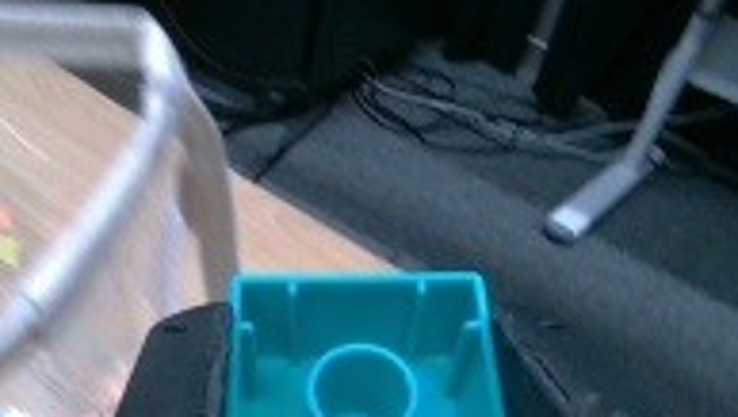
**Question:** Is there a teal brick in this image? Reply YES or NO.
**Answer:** YES.

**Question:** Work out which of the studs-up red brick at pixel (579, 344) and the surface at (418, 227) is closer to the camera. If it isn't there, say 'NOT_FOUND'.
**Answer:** NOT_FOUND

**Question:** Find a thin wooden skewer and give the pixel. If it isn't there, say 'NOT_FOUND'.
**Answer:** NOT_FOUND

